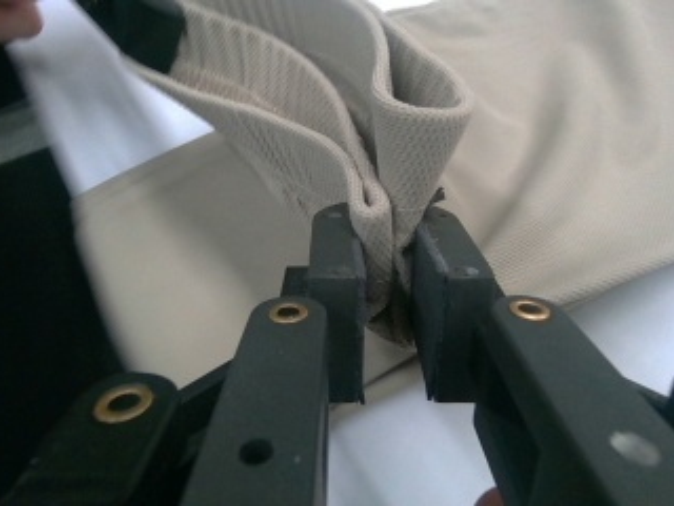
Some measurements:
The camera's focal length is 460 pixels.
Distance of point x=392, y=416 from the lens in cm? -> about 12.7 cm
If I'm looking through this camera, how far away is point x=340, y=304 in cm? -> about 7.8 cm
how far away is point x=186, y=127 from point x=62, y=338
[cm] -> about 10.0 cm
